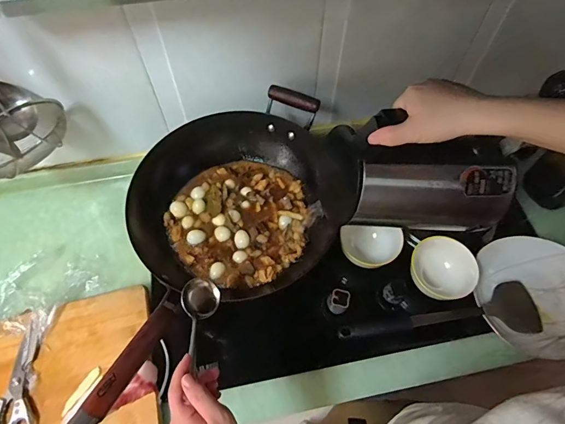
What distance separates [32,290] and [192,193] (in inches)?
13.39

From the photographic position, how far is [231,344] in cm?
81.1

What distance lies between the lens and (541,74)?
0.847 m

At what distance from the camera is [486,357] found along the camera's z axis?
2.147 feet

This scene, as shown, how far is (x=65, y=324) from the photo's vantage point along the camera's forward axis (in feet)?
2.159

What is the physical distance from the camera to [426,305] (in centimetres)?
68.7

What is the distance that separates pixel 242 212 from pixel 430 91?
38.2 cm

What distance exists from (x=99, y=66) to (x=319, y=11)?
0.367 meters

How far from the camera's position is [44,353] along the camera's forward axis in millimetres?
636

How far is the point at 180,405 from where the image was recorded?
383mm

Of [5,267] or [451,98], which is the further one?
[5,267]

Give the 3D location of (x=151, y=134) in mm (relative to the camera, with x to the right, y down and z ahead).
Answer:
(-262, -155, 766)

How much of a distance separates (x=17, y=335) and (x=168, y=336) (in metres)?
0.249

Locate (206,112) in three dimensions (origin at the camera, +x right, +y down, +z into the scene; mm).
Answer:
(-146, -191, 734)

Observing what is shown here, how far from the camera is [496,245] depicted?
0.759m

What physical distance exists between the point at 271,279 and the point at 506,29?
29.52 inches

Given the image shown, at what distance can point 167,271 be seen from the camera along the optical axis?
22.88 inches

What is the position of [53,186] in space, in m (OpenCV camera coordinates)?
(-0.493, -0.056, 0.826)

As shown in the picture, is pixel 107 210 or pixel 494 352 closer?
pixel 494 352

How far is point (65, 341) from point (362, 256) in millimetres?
545

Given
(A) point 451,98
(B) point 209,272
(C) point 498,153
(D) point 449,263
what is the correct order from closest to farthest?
(A) point 451,98 < (C) point 498,153 < (B) point 209,272 < (D) point 449,263

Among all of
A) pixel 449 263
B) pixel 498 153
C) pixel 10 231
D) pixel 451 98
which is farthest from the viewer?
pixel 10 231

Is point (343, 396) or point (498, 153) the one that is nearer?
point (498, 153)
